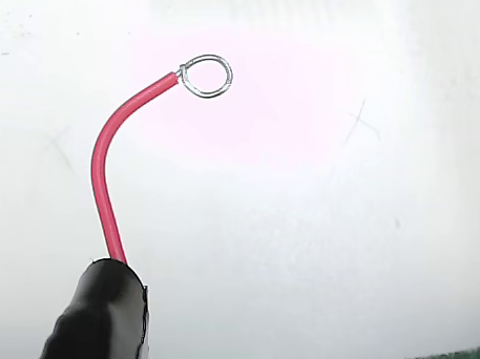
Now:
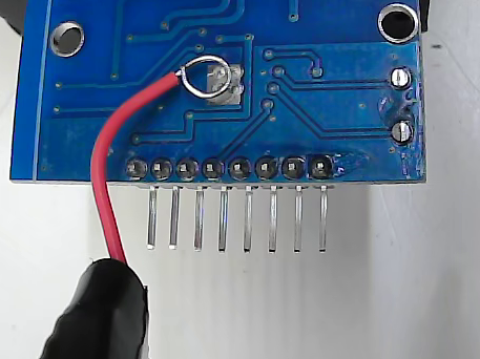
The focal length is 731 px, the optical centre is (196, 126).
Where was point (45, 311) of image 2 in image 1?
[105, 15]
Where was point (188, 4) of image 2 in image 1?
out of view
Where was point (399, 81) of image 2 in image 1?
out of view
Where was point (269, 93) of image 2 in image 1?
out of view
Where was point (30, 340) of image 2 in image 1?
[90, 40]
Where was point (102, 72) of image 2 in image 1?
out of view
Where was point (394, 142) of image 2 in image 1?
out of view
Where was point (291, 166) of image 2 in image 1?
out of view
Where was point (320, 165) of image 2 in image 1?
out of view
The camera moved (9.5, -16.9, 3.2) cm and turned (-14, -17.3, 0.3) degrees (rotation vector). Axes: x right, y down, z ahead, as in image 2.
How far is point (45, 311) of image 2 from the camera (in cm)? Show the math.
Match in image 1: (105, 15)
Lens distortion: too large to triangulate
Estimated depth: about 22.5 cm
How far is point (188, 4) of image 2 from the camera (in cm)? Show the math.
Match in image 1: out of view, so can't triangulate
Estimated depth: about 15.3 cm
